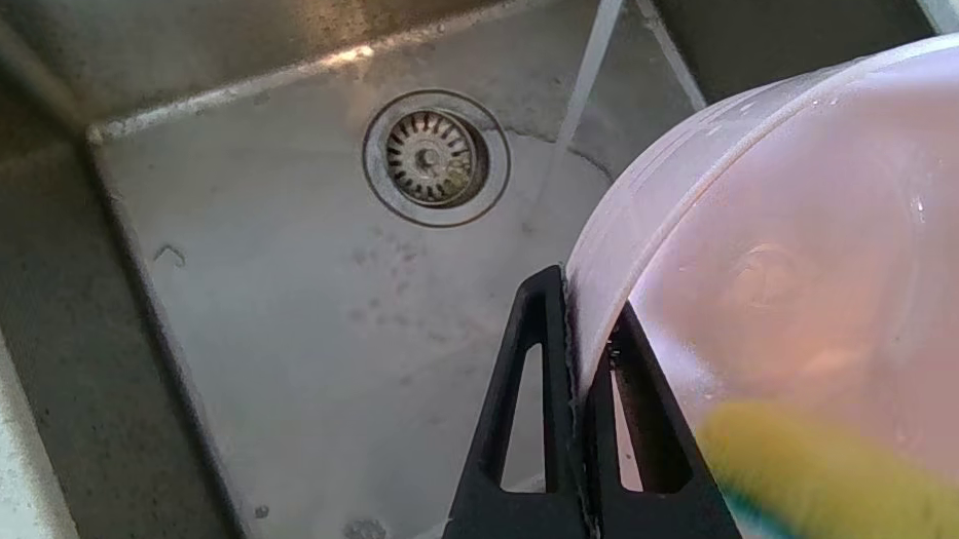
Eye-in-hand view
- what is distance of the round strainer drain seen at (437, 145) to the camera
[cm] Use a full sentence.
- Relative to the camera, the round strainer drain seen at (437, 145) sits at a depth of 54.0 centimeters.
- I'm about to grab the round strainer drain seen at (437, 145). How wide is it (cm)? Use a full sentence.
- A gripper closing on the round strainer drain seen at (437, 145) needs an opening of about 11.6 centimeters.
